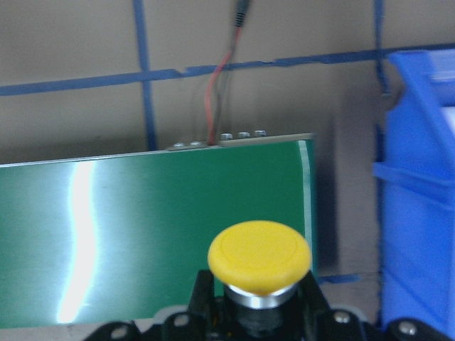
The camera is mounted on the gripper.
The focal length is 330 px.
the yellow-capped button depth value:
0.127 metres.
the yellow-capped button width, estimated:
0.039 metres.
